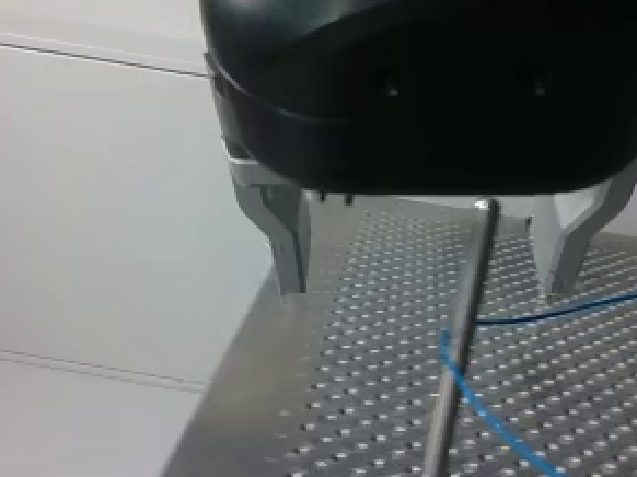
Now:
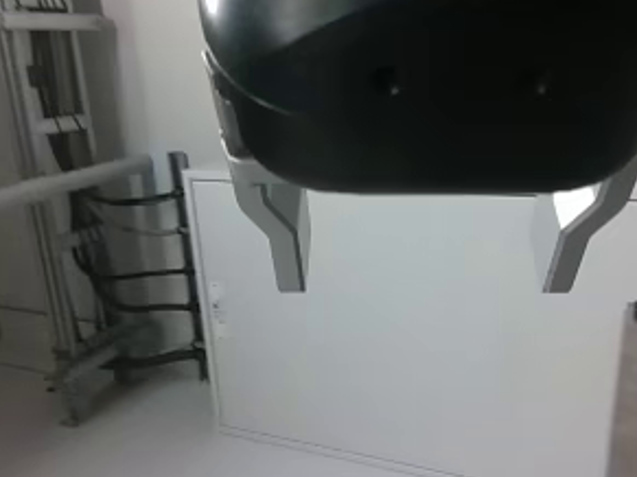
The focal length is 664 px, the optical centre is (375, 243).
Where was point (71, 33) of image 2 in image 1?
out of view
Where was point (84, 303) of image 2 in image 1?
out of view
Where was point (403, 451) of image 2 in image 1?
[104, 355]
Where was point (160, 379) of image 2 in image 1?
out of view
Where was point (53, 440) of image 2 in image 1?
out of view
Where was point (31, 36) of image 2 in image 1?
out of view
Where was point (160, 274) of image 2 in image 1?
out of view
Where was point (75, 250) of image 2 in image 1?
out of view
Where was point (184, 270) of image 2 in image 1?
out of view
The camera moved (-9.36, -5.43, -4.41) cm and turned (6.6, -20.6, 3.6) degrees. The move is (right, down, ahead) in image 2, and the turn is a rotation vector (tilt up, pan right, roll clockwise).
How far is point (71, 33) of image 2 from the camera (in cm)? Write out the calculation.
Same point in image 1: out of view, so can't triangulate
Estimated depth ≈ 176.4 cm
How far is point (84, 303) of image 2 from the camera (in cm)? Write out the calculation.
Same point in image 1: out of view, so can't triangulate
Estimated depth ≈ 199.3 cm
